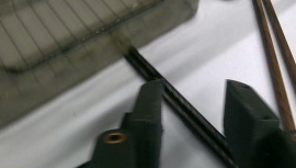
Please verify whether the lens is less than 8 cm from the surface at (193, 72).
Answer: no
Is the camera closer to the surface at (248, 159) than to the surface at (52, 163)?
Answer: yes
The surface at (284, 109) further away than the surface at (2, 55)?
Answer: yes
